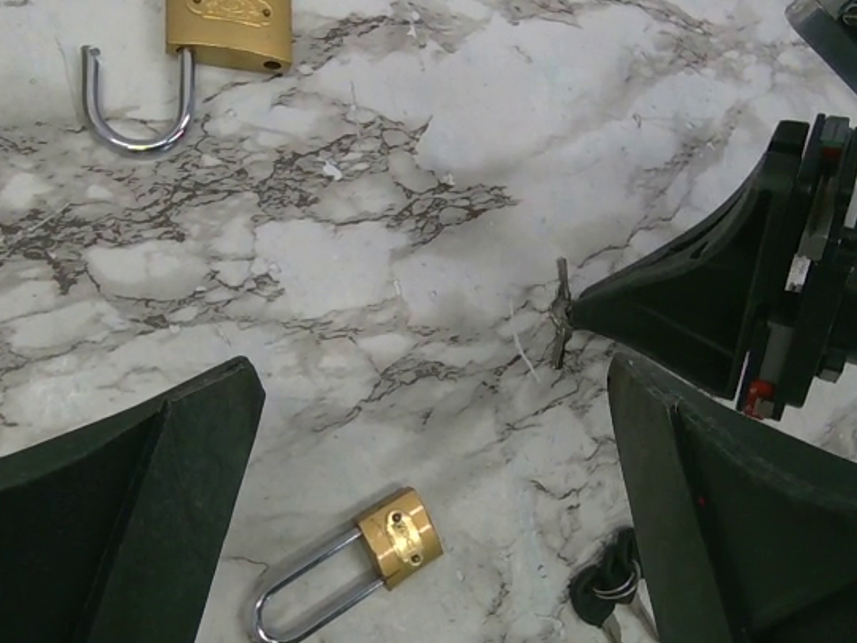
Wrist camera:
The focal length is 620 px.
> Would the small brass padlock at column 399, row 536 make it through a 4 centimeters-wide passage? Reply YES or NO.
YES.
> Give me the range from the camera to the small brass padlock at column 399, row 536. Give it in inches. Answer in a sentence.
The small brass padlock at column 399, row 536 lies at roughly 9.3 inches from the camera.
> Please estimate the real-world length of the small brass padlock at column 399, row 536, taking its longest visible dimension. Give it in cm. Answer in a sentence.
Based on the photo, the length of the small brass padlock at column 399, row 536 is estimated at 7.3 centimeters.
